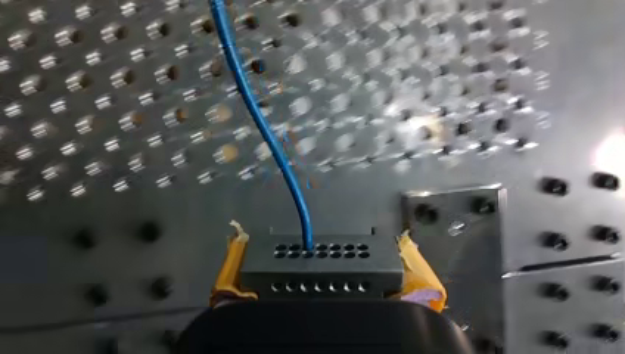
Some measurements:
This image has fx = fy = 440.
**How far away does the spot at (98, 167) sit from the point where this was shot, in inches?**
8.4 inches

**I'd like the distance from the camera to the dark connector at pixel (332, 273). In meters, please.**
0.106 meters

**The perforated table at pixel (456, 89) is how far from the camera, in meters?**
0.223 meters

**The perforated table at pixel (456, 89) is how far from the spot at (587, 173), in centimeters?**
8.7 centimeters

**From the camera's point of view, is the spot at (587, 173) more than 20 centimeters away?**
Yes

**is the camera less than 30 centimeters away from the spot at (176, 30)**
Yes

